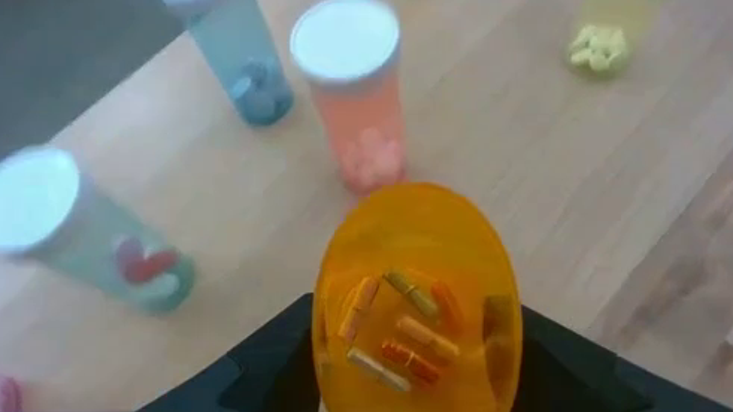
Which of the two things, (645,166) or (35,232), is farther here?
(645,166)

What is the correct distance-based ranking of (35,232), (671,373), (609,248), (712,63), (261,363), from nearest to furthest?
(261,363), (35,232), (609,248), (712,63), (671,373)

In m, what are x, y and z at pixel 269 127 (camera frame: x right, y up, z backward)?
(-0.037, 0.029, -0.184)

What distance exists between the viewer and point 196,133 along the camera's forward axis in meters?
0.188

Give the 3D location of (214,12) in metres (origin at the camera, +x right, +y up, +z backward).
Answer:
(-0.042, 0.054, -0.137)

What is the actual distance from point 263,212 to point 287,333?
90 millimetres

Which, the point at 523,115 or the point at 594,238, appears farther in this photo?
the point at 523,115

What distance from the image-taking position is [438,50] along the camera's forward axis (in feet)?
0.621

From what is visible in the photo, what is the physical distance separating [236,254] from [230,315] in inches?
0.83

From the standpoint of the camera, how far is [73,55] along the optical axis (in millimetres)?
1656

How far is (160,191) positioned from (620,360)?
159mm

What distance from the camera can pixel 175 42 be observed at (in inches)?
8.30

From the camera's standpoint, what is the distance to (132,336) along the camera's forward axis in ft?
0.510

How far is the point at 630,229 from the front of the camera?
149 millimetres

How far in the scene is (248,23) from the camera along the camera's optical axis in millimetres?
149

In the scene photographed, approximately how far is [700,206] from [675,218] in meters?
0.010

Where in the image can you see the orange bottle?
(417,333)

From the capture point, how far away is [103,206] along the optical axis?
0.118 m
